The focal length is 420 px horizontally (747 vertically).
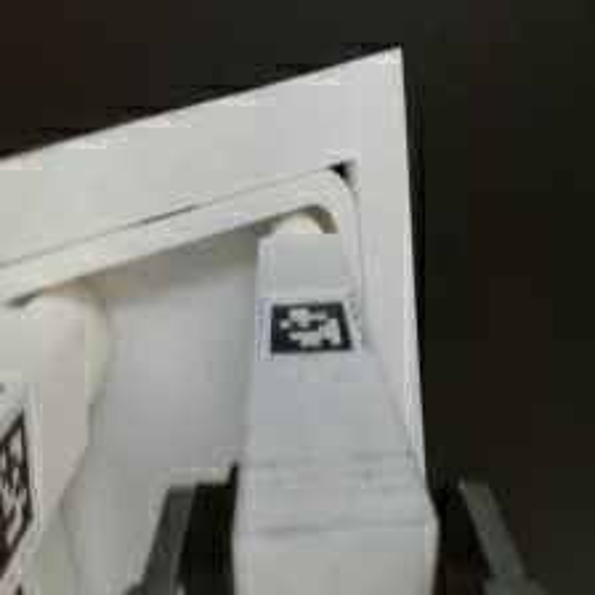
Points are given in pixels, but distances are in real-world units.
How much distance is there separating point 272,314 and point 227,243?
0.293 feet

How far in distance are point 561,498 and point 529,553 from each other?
2.4 centimetres

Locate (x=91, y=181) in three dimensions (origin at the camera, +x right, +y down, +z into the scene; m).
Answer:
(-0.078, -0.023, 0.156)

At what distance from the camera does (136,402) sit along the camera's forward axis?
197 millimetres

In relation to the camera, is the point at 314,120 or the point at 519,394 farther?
the point at 519,394

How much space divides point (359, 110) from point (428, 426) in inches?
4.04

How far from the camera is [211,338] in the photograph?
0.196m

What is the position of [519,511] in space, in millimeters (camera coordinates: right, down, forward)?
(115, 65, 224)

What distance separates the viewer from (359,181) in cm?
16.3

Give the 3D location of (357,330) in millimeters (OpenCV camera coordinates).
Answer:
(14, 5, 102)

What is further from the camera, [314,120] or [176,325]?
[176,325]

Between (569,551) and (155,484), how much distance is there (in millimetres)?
221

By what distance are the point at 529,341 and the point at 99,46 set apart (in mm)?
213

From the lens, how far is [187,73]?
7.07 inches

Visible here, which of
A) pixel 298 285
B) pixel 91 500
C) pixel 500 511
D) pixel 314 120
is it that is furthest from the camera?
pixel 500 511

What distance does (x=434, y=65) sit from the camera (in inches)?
7.38

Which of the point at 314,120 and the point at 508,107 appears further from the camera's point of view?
the point at 508,107

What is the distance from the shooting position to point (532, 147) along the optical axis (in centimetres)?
19.7

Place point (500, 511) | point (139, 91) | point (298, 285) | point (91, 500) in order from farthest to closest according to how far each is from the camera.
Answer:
point (500, 511), point (91, 500), point (139, 91), point (298, 285)

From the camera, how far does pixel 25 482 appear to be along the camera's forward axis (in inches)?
4.93

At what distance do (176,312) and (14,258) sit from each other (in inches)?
2.46

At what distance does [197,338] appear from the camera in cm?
19.5

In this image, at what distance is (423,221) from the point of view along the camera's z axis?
197 millimetres
